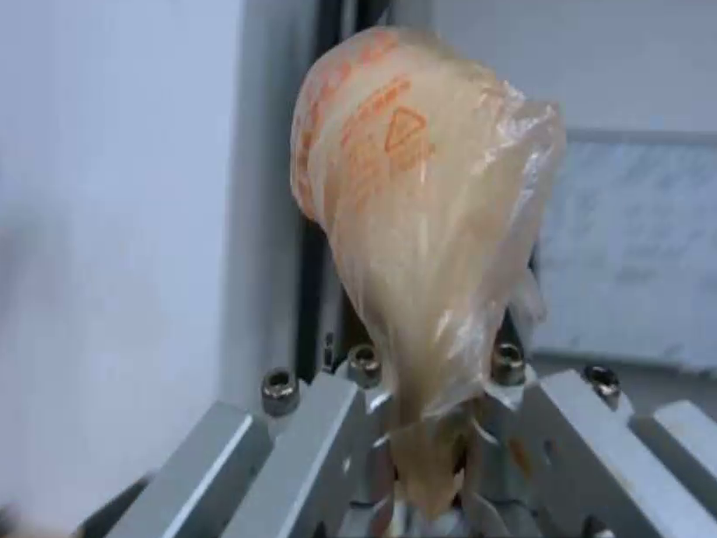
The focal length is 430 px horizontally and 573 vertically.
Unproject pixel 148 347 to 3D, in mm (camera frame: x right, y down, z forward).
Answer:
(-333, 92, 683)

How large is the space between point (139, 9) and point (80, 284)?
0.344m

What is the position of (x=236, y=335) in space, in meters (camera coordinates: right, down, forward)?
(-0.184, 0.075, 0.648)

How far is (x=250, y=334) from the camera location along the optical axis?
26.13 inches

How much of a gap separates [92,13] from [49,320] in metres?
0.383

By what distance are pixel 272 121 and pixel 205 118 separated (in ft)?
0.324

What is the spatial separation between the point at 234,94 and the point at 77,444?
51.0cm

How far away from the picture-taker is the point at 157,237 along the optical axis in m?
0.671

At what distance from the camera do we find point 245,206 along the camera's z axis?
2.082 feet

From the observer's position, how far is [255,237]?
25.51 inches

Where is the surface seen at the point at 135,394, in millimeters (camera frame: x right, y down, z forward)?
(-356, 150, 691)

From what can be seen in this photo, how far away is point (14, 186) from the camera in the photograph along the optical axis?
626 millimetres

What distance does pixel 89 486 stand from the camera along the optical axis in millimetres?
717

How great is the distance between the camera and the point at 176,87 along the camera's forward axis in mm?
649

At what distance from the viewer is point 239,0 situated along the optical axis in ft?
2.013

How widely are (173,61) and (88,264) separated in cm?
28.5

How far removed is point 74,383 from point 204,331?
0.252 m

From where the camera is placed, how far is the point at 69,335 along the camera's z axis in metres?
0.716
